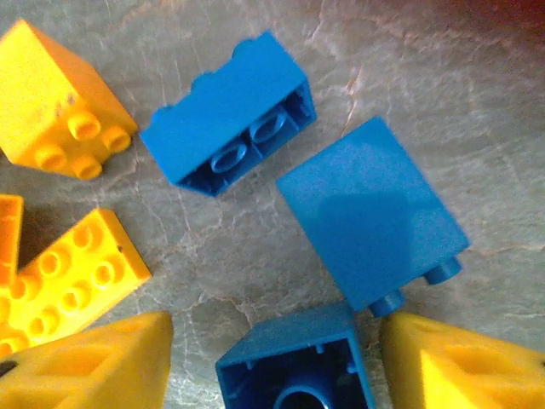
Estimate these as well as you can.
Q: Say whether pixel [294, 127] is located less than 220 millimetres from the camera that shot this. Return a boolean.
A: True
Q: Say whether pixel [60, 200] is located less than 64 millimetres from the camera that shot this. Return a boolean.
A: False
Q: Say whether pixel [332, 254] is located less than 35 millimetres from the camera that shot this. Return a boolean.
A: False
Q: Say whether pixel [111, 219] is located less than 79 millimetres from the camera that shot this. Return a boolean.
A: False
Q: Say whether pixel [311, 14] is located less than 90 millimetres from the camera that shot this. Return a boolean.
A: False
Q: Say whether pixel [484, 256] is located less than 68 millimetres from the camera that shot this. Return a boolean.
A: False
